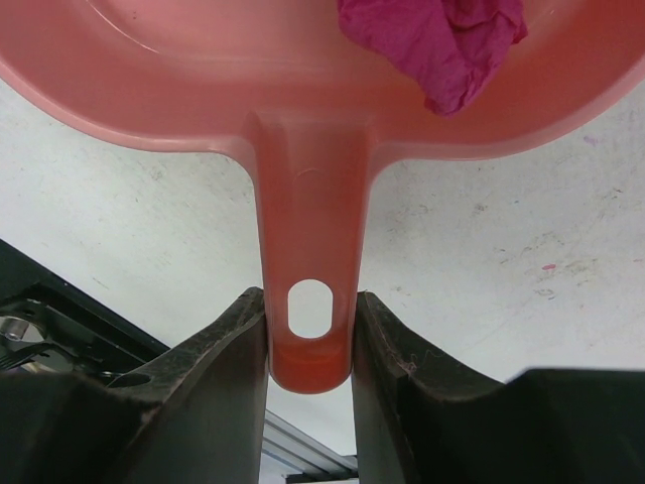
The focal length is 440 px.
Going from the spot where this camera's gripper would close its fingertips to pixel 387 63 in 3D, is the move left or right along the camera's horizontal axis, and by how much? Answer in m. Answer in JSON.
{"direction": "right", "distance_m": 0.021}

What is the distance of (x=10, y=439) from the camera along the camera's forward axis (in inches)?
1.19

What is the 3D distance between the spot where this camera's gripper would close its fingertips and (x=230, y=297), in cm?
8.6

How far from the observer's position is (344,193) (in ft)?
0.346

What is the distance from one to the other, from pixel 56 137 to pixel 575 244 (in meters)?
0.201

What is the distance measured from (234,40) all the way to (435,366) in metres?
0.092

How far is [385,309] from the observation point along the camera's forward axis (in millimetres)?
114

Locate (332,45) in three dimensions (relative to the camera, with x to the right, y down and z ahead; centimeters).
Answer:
(0.2, -5.0, 11.2)

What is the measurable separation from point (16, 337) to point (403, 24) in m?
0.287

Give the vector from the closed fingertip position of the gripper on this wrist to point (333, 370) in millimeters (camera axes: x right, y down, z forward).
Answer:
(8, 19, -22)

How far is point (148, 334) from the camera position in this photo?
0.257m

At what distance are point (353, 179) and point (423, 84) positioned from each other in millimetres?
26

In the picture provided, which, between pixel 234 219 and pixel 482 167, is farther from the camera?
pixel 234 219

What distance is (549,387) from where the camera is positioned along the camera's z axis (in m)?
0.033

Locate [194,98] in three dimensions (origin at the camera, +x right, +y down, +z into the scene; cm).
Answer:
(-3.1, -3.5, 10.5)

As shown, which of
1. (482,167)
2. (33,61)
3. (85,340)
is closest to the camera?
(33,61)

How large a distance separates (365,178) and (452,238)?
8.9 cm

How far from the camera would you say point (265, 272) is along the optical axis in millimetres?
116

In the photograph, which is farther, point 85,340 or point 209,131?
point 85,340

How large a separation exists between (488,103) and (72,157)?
0.139m

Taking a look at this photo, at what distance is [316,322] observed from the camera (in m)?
0.204

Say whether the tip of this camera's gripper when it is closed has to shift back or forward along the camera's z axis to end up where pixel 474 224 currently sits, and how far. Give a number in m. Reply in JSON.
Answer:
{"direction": "forward", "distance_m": 0.024}

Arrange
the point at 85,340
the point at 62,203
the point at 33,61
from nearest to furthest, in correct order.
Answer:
the point at 33,61
the point at 62,203
the point at 85,340

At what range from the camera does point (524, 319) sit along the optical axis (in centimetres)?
22.6

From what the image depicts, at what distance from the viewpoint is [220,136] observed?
96 millimetres

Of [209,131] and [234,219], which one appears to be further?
[234,219]

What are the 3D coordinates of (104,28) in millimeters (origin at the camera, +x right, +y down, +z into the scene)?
(-55, -54, 109)
